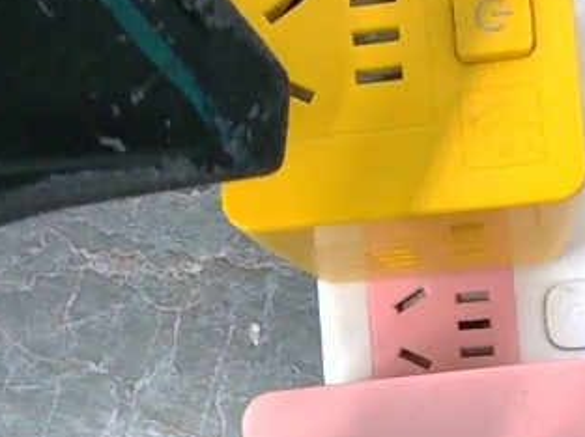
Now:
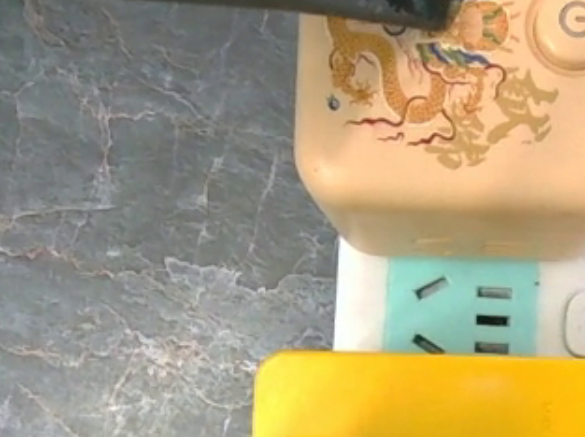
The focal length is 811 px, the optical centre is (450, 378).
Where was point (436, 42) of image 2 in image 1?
moved
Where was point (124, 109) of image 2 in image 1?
hidden
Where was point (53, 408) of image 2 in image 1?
[11, 332]
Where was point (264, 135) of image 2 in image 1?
hidden
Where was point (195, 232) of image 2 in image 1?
hidden
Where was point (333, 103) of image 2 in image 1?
moved
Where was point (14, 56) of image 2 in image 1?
out of view
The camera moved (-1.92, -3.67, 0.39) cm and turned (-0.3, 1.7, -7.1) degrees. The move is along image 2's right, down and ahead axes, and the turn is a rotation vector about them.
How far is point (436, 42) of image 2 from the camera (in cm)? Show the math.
Match in image 1: it moved, so can't triangulate
Depth ≈ 12.4 cm
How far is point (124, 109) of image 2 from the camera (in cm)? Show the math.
Match in image 1: hidden, so can't triangulate
Depth ≈ 21.4 cm
